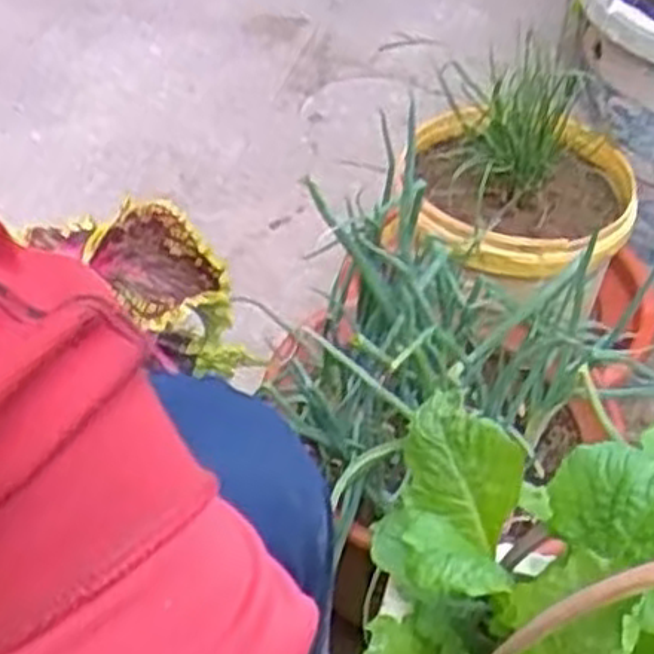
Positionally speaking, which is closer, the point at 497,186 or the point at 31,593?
the point at 31,593

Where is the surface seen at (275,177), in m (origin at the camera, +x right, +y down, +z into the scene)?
(-0.065, -0.192, 1.303)

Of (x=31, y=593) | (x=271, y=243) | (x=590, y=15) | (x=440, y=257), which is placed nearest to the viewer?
(x=31, y=593)

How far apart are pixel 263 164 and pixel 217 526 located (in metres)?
1.090

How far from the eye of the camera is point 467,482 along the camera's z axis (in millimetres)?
485

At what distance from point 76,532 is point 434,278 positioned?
506 mm

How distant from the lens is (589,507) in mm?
464

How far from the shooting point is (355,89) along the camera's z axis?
1445 mm

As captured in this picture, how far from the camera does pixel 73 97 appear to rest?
56.51 inches

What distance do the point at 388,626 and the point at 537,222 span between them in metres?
0.547

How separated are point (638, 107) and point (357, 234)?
0.501 m

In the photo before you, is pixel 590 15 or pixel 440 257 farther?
pixel 590 15

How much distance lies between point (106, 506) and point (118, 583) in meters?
0.020

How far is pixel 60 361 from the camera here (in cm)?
26.9

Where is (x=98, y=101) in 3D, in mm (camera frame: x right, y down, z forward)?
(-318, -314, 1434)

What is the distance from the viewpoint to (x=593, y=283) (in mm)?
925

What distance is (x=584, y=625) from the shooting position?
40.5cm

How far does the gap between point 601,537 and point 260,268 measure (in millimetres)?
841

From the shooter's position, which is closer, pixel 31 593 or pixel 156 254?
pixel 31 593

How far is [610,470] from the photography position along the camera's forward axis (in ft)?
1.488

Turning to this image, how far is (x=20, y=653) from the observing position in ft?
0.847

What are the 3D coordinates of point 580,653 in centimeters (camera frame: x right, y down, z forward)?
(10.6, 13.7, 41.1)

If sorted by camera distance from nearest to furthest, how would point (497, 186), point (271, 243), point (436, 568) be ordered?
point (436, 568), point (497, 186), point (271, 243)
